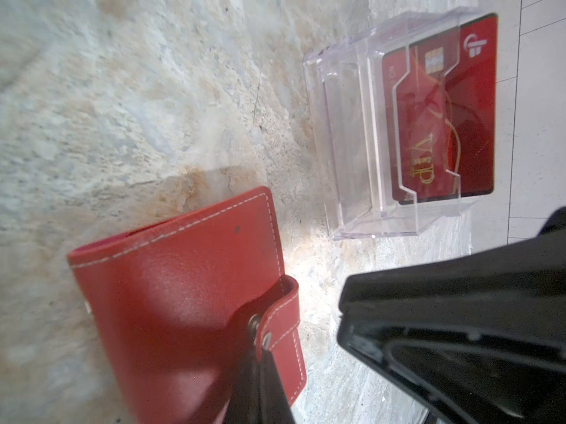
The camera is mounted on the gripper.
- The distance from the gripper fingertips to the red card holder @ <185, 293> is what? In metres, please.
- 0.04 metres.
